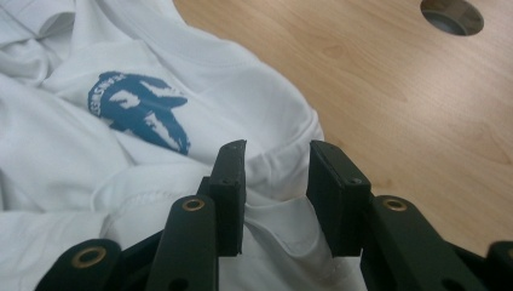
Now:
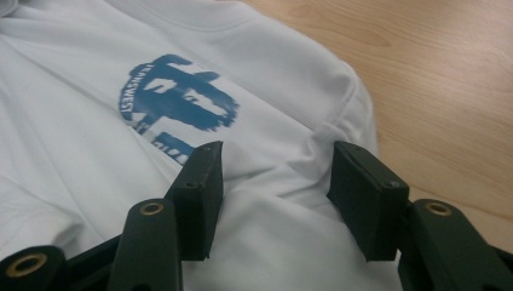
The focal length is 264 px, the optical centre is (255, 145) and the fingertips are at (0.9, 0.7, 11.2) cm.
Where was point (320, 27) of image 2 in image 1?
[349, 71]
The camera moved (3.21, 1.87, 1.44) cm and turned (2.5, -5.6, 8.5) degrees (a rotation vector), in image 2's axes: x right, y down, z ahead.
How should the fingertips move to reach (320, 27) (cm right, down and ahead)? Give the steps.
Match in image 1: (349, 71)
Lens distortion: small
Without the rotation = (349, 71) rotated by (-2.5, 5.6, -8.5) degrees = (366, 65)
Shift in x = 366 − 320 = 46 px
Pixels from centre = 366 − 255 = 111 px
Depth = (focal length × move right − pixels from centre × move ahead) / shift = (264 × 3.21 − 111 × 1.44) / 46 = (847.44 − 159.84) / 46 = 687.6 / 46 = 14.9 cm
Right of the camera = (x − centre x) × depth / focal length = (320 − 255) × 14.9 / 264 = 3.7 cm
Down from the camera = (y − centre y) × depth / focal length = (27 − 145) × 14.9 / 264 = -6.7 cm
Offset = (right, down, depth) − fingertips = (3.7, -6.7, 14.9) − (0.9, 0.7, 11.2) = (2.8, -7.4, 3.7) cm
Would closing now pinch that exact spot? no
